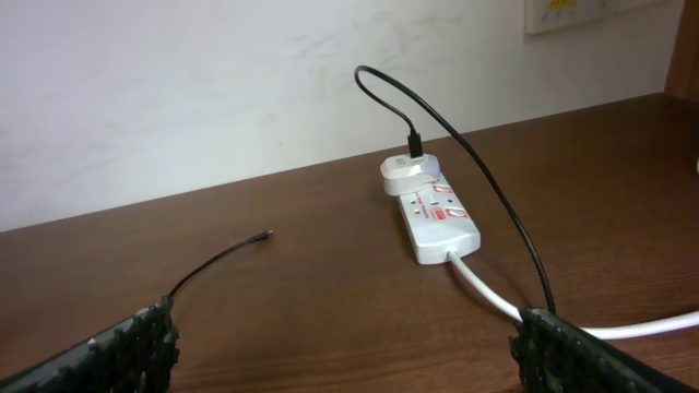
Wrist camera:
tcp to the white adapter at (x=409, y=173) along the approach axis, how far
Measure in centimeters.
Ignoring sideways offset, the white adapter at (x=409, y=173) is ahead of the fingertips along the tool axis by 32.0 centimeters.
tcp to the white elongated power strip at (x=442, y=229) along the approach axis, how far
Measure in centimeters.
Ignoring sideways offset, the white elongated power strip at (x=442, y=229) is ahead of the fingertips along the tool axis by 23.7 centimeters.
Does the end effector have to travel left to line up with the white adapter at (x=409, y=173)?
no
Relative to the gripper, how far over to the left or right is the white elongated power strip at (x=442, y=229)? Measure in centimeters.
The sideways correction needed to align the end effector with the white elongated power strip at (x=442, y=229) is 9.5 centimeters to the right.
